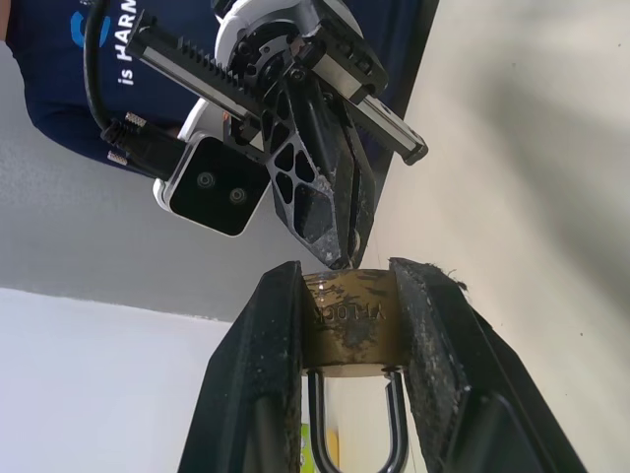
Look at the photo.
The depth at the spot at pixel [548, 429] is 5.8 centimetres.
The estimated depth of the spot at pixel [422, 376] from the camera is 7.6 centimetres.
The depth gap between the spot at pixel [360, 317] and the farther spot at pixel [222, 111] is 7.2 centimetres.
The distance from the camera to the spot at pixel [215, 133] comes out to 16.8 centimetres.
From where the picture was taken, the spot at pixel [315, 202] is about 11.4 centimetres away.
